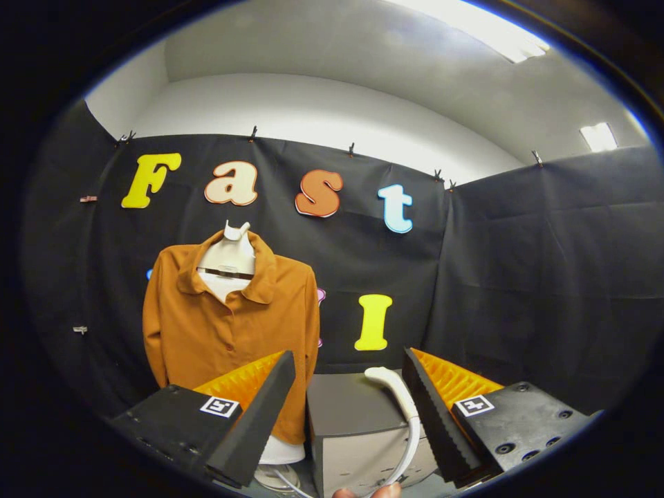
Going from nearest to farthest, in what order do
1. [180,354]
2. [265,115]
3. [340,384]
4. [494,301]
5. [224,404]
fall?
1. [224,404]
2. [180,354]
3. [340,384]
4. [494,301]
5. [265,115]

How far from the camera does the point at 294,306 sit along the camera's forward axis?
492 mm

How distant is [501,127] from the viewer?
1.343 meters

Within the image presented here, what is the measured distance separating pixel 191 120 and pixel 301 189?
2.837 feet

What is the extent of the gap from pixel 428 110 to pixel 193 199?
5.933ft

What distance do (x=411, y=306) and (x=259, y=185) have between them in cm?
96.7

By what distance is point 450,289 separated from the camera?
1056 millimetres

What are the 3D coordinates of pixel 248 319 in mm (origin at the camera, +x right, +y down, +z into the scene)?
(-185, 174, 450)

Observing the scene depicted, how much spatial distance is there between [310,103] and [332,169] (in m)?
0.596

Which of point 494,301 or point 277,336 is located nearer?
point 277,336

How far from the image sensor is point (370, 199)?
1053 millimetres

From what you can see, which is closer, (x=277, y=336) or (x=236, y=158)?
(x=277, y=336)

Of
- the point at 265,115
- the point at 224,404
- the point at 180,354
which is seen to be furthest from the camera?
the point at 265,115

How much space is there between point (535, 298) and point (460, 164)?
3.929 feet

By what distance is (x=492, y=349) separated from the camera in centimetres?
72.8

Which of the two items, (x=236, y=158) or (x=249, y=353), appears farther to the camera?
(x=236, y=158)

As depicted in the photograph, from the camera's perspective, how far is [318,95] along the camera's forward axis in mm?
1120

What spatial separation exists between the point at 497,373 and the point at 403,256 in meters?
0.813

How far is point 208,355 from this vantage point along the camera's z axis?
1.316ft

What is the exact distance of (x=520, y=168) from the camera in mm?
791

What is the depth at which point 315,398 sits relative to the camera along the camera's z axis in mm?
435

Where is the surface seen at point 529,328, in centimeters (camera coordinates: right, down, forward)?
(79.7, 36.4, 60.0)

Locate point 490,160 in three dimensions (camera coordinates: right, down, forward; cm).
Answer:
(138.6, -94.6, 151.8)
